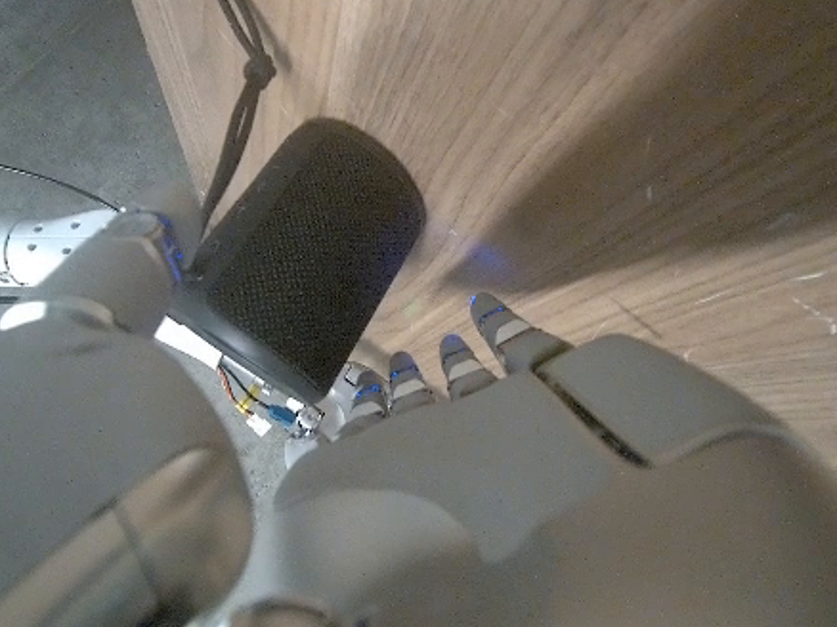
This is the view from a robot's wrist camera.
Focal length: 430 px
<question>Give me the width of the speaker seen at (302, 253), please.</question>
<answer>~0.073 metres</answer>
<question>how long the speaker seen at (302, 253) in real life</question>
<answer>~0.104 metres</answer>
